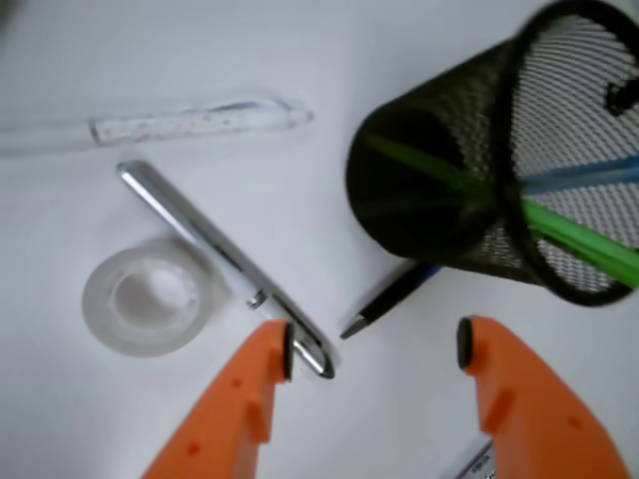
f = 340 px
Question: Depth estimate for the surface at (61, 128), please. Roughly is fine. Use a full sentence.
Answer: Measured from the camera, the surface at (61, 128) is 13 cm away.

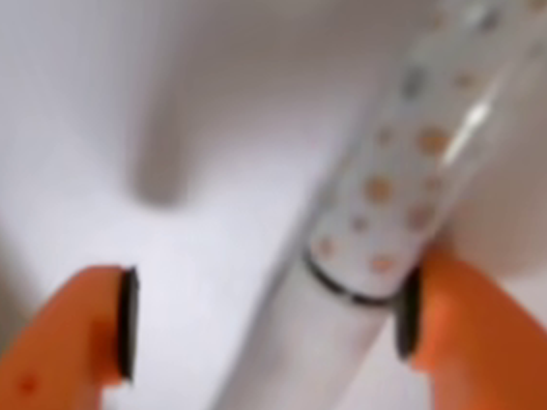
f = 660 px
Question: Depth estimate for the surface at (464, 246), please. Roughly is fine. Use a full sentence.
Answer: Measured from the camera, the surface at (464, 246) is 12 cm away.

